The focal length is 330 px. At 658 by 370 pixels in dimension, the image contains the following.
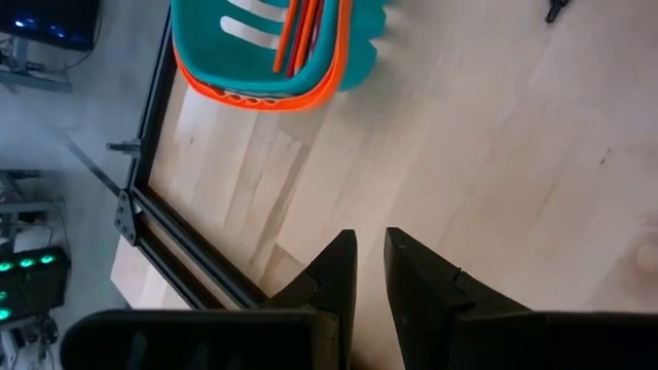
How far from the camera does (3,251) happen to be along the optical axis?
2751 millimetres

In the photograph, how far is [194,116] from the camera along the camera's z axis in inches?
16.12

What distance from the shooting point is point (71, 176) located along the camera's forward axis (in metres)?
2.648

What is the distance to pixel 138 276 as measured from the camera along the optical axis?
49.9 cm

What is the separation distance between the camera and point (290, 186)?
1.093 ft

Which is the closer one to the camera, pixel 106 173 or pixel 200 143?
pixel 200 143

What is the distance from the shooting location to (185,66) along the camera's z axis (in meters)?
0.263

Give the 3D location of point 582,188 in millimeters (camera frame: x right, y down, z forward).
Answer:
(157, 0, 207)

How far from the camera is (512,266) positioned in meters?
0.230

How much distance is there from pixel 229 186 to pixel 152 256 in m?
0.166

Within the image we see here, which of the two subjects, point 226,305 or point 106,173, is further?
point 106,173

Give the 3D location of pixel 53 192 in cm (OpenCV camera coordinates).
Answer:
(-241.1, 3.9, 285.4)

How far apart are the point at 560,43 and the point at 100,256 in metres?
2.967

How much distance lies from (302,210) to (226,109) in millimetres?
153

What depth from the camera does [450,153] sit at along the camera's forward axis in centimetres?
24.9

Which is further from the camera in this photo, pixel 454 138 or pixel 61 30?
pixel 61 30

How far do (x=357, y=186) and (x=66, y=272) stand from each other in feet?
11.772
